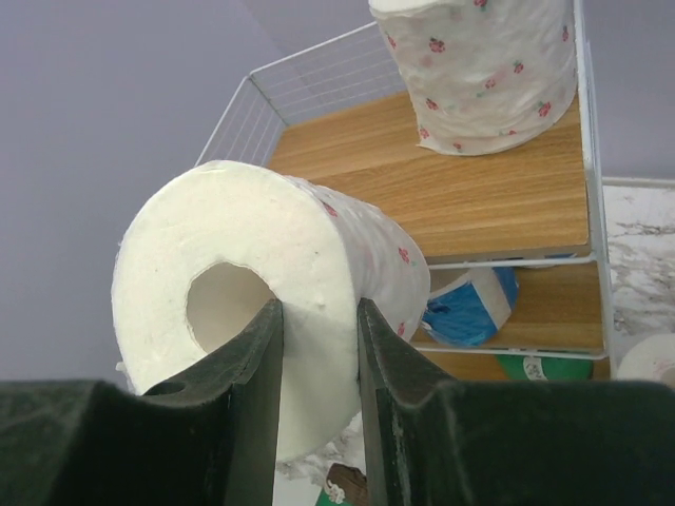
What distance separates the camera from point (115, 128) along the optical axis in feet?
1.937

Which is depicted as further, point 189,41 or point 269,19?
point 269,19

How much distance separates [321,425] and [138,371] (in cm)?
7.7

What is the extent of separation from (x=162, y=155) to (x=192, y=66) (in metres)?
0.153

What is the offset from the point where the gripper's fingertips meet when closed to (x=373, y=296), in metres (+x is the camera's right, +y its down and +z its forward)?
(0.019, -0.004, 0.008)

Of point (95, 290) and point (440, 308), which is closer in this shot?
point (440, 308)

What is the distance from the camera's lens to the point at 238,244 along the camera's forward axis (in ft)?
0.474

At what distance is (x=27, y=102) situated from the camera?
51.1 cm

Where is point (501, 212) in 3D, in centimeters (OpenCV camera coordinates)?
(10.1, -2.7, 25.9)

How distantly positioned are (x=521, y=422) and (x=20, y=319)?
2.197ft

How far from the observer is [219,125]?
15.46 inches

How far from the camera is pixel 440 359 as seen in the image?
655mm

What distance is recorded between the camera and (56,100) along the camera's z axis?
532 mm

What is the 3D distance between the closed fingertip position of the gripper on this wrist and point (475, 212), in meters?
0.160

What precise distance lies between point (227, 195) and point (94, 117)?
1.801 feet

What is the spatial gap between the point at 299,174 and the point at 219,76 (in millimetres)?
408

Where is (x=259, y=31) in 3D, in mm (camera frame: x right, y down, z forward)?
(-146, -407, 746)

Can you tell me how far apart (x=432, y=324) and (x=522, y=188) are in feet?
0.487

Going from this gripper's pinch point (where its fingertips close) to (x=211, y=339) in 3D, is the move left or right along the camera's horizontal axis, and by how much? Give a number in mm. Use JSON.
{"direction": "left", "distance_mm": 44}

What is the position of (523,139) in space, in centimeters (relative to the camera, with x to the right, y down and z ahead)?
(12.3, -7.7, 27.5)

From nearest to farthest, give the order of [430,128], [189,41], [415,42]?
[415,42] → [430,128] → [189,41]

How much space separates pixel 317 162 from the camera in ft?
1.302

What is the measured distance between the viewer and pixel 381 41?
1.178 feet

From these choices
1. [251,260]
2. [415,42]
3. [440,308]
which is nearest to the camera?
[251,260]

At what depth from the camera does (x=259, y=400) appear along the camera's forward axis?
0.286 ft

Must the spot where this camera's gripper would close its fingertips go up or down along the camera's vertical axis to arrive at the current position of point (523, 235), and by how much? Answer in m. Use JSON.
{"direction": "up", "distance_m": 0.031}

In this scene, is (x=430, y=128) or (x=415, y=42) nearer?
(x=415, y=42)
